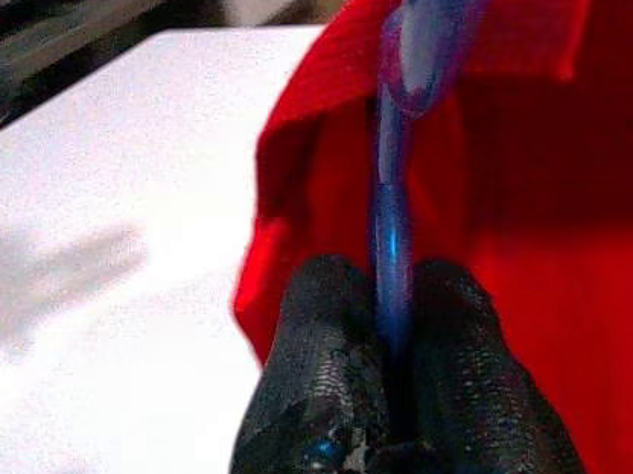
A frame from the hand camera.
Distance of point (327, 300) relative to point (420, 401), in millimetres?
I get 17 millimetres.

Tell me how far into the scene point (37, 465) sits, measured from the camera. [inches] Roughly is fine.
Its depth is about 12 inches.

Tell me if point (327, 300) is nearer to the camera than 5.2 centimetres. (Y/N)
N.

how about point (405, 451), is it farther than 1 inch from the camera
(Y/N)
Y.

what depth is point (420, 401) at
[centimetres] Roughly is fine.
The camera is 7 centimetres from point (420, 401).

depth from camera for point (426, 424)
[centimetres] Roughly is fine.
It's about 6 centimetres away.

